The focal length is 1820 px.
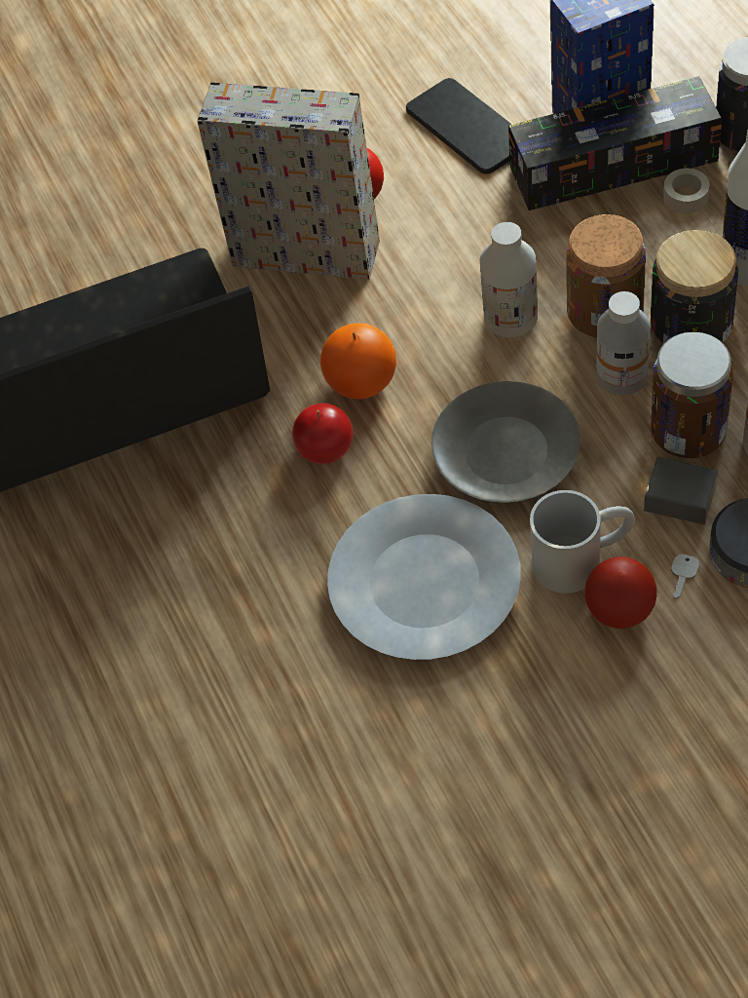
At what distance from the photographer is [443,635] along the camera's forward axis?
1.71 m

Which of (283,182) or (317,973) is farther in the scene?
(283,182)

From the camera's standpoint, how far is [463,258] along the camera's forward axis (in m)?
1.98

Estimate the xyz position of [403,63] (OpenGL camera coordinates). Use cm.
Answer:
(3.5, 51.7, -216.3)

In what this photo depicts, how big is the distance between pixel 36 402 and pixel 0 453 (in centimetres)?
8.9

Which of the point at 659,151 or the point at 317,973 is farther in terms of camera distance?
the point at 659,151

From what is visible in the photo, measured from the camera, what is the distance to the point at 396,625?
5.673 feet

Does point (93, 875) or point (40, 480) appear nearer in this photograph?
point (93, 875)

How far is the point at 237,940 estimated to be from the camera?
1.57m

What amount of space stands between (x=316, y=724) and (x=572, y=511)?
1.035 feet

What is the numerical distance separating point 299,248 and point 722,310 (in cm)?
45.7

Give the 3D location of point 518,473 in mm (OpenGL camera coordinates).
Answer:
(144, 26, -1815)

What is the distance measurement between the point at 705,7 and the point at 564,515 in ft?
2.52

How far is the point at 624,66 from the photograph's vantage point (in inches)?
78.31

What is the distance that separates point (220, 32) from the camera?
2.23 m

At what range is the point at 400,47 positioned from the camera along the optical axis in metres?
2.18

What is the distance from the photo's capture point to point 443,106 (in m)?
2.10
